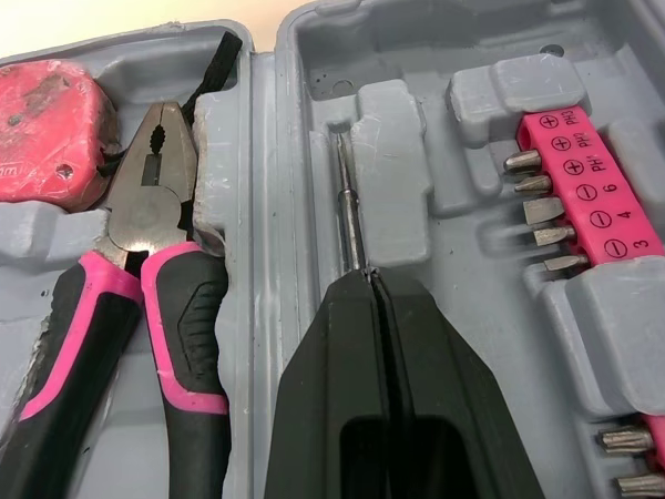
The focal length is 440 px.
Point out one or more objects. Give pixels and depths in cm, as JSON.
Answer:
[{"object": "thin metal screwdriver shaft", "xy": [346, 192], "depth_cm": 12.0}, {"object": "pink bit holder", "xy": [587, 192], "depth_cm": 10.4}]

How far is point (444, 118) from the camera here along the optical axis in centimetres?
13.4

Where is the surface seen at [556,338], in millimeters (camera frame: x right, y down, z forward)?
(50, 20, 95)

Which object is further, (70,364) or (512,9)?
(512,9)

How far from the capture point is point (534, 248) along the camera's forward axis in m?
0.113

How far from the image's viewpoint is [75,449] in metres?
0.105

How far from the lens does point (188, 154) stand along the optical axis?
0.131 m

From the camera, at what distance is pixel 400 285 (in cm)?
9.0

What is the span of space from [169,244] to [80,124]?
5.8 cm

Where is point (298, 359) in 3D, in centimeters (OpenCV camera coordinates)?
(-0.5, 1.8, 7.1)

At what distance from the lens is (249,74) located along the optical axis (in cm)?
13.9

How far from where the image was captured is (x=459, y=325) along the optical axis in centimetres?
10.7

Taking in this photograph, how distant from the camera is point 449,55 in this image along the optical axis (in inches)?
5.82

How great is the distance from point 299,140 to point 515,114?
0.198 feet

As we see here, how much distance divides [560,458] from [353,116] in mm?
105

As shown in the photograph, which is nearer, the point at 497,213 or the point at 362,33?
the point at 497,213

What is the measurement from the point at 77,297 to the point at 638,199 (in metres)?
0.141

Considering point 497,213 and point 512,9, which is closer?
point 497,213
